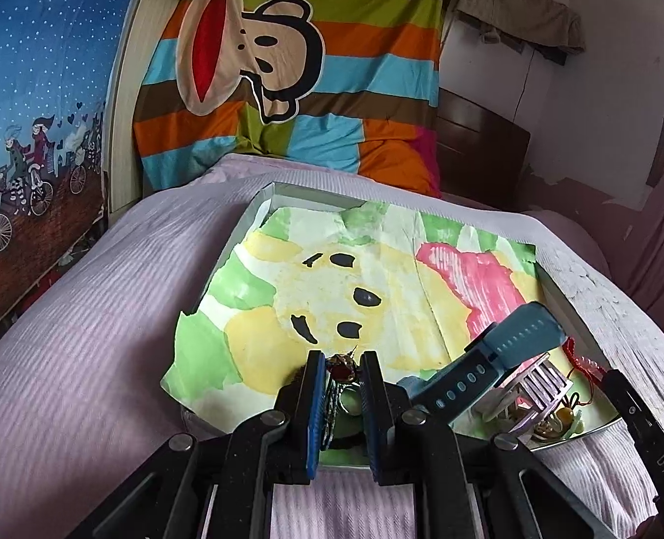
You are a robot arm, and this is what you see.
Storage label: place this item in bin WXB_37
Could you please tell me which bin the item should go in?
Bin WXB_37
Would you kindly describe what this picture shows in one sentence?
A gripper reaches over a tray lined with painted paper, which holds a blue strap, a claw hair clip and some small trinkets, in a room with colourful fabric hangings.
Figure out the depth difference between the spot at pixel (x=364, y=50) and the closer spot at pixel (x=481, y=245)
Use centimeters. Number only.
78.8
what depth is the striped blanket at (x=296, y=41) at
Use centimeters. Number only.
107.1
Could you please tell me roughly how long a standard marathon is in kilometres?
About 42 kilometres
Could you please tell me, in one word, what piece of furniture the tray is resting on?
Bed
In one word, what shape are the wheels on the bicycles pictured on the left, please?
Round
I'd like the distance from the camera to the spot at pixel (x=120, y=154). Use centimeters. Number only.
92.1
